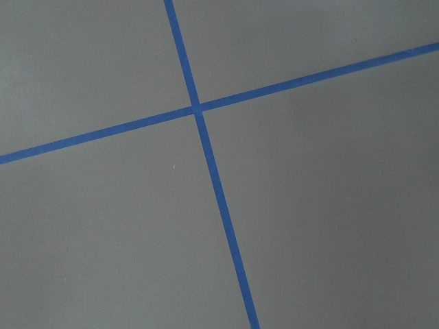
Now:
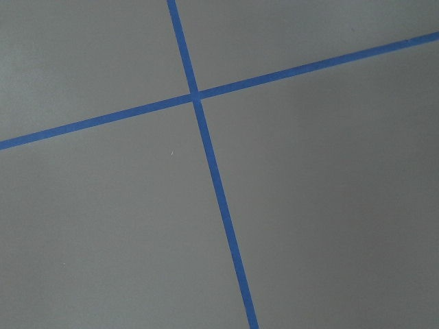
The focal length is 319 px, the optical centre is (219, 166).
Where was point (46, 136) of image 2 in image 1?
[45, 150]
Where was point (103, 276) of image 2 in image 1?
[105, 292]
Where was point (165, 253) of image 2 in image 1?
[168, 268]
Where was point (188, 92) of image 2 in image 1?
[190, 105]
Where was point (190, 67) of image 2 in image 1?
[191, 79]
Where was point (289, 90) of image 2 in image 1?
[291, 102]
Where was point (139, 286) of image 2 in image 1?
[142, 301]
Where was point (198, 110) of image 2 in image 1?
[200, 122]
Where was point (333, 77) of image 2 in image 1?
[336, 88]
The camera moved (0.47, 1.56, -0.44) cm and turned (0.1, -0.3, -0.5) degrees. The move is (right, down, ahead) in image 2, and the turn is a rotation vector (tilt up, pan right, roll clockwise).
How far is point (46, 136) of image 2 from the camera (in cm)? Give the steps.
In image 1: (45, 150)
Lens distortion: small
With the camera's turn undone = (45, 150) rotated by (-0.1, 0.3, 0.5) degrees = (47, 149)
Parallax in y = 149 − 136 = 13 px
Pixels from centre = 149 − 166 = -17 px
Depth = (focal length × move down − pixels from centre × move ahead) ÷ parallax = (319 × 1.56 − (-17) × (-0.44)) ÷ 13 = (497.64 − 7.48) ÷ 13 = 490.16 ÷ 13 = 37.7 cm
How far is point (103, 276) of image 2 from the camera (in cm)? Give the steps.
In image 1: (105, 292)
Lens distortion: small
With the camera's turn undone = (105, 292) rotated by (-0.1, 0.3, 0.5) degrees = (106, 291)
Parallax in y = 291 − 276 = 15 px
Pixels from centre = 291 − 166 = 125 px
Depth = (focal length × move down − pixels from centre × move ahead) ÷ parallax = (319 × 1.56 − 125 × (-0.44)) ÷ 15 = (497.64 − (-55)) ÷ 15 = 552.64 ÷ 15 = 36.8 cm
